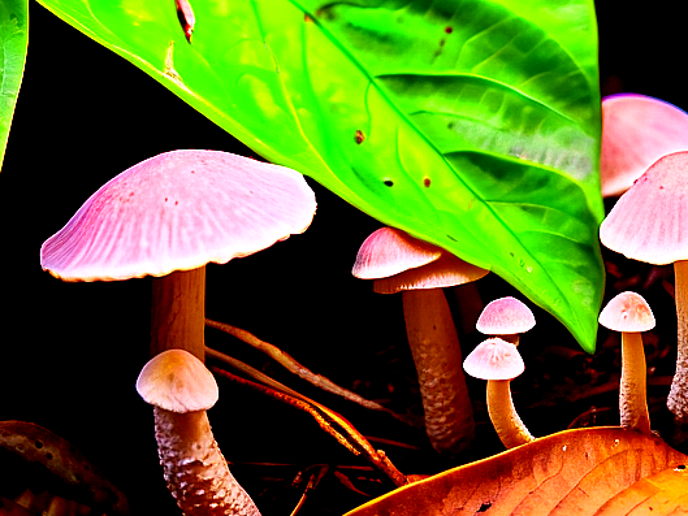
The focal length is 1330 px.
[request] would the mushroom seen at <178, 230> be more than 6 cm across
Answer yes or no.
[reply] No
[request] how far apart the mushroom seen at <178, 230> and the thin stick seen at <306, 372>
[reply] 4.2 cm
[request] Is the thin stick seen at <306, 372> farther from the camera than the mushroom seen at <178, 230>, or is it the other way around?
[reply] The thin stick
